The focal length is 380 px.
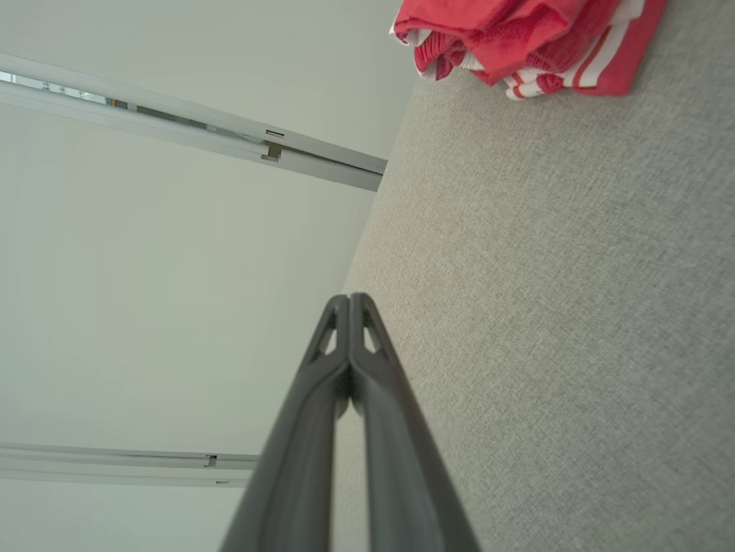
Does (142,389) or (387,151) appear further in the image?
(142,389)

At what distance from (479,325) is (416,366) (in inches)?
2.78

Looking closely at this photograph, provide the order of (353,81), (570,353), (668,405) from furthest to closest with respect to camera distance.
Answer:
(353,81) > (570,353) > (668,405)

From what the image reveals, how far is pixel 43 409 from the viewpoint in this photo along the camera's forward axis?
91.6 centimetres

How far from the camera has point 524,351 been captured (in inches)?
7.79

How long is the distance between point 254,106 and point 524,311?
0.66m

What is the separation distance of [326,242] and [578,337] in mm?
724

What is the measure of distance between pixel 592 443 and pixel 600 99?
15.4 cm

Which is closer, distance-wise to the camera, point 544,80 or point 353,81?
point 544,80

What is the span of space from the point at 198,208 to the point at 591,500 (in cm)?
77.7

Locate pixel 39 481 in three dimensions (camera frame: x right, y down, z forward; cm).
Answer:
(-91.3, 57.6, 94.3)

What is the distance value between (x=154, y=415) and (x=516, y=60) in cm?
119.1

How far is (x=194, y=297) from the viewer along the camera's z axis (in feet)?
2.81

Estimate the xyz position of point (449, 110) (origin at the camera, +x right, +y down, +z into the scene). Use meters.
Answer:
(0.067, -0.134, 0.312)

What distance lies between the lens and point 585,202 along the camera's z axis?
0.18m

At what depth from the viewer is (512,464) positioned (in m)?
0.19

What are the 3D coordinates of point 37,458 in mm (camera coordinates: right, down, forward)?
(-961, 536, 991)

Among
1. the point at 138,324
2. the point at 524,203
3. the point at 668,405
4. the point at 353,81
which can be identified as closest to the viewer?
the point at 668,405

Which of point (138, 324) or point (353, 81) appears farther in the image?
point (138, 324)

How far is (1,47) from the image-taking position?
53.9cm

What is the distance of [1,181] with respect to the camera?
0.62 metres

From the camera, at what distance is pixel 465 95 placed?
293 millimetres

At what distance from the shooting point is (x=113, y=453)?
1.06 meters
